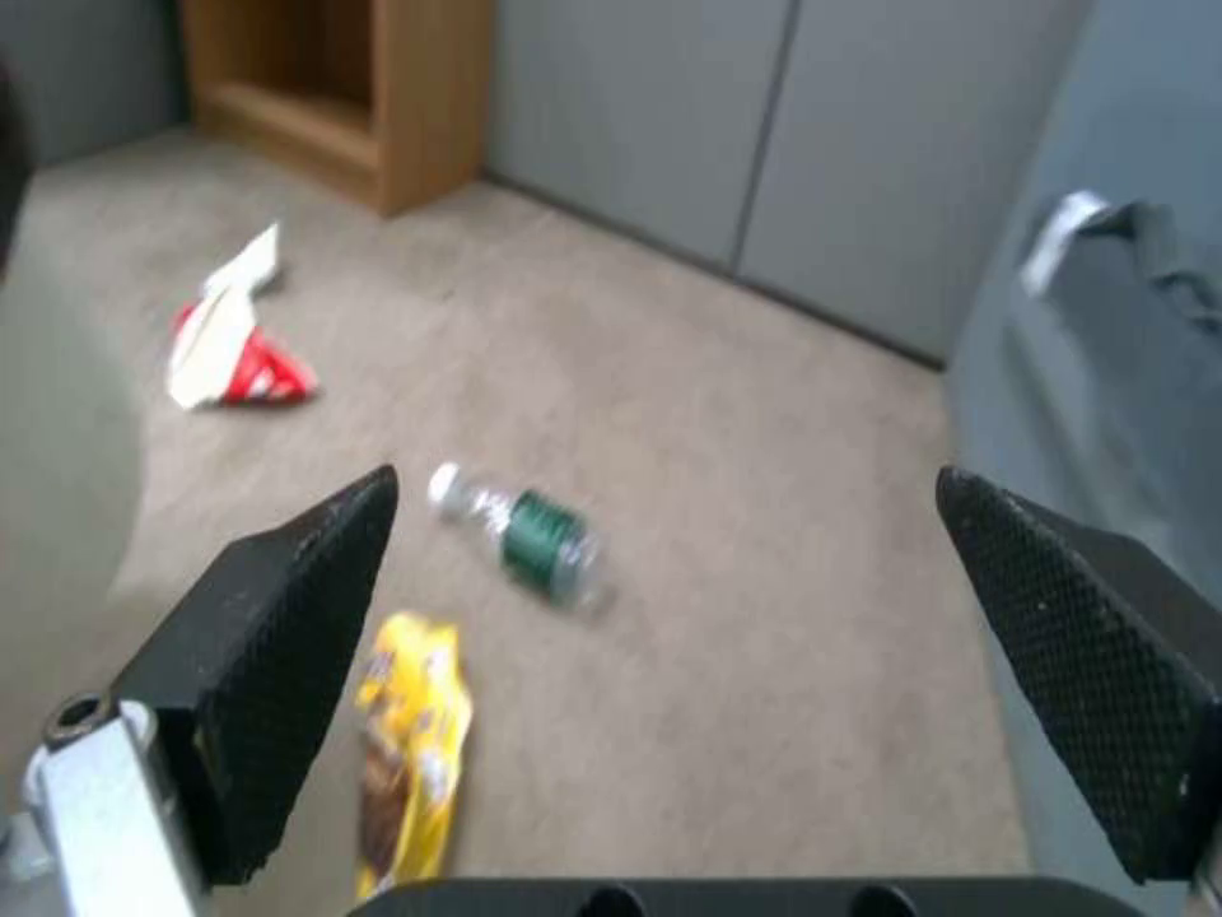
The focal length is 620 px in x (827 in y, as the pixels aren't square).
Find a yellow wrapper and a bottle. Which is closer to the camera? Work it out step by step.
Yellow wrapper: at (407, 750), depth ≈ 40.3 cm
Bottle: at (523, 534), depth ≈ 52.7 cm
Depths: 40.3 < 52.7
Answer: yellow wrapper
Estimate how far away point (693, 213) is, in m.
1.190
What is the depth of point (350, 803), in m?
0.376
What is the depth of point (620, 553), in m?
0.607
